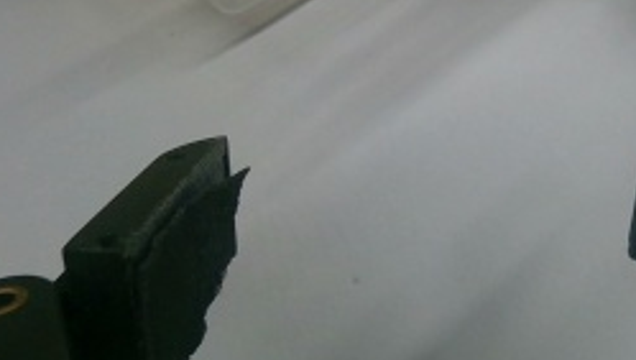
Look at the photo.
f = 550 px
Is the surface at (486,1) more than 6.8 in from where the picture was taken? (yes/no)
yes
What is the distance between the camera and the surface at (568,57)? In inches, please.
Estimated at 7.8 in.
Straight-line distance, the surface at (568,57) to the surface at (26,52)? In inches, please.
That's roughly 8.3 in.
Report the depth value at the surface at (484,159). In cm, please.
Depth: 18.1 cm.
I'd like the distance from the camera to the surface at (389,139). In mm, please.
Its depth is about 189 mm.
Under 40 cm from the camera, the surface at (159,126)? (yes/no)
yes
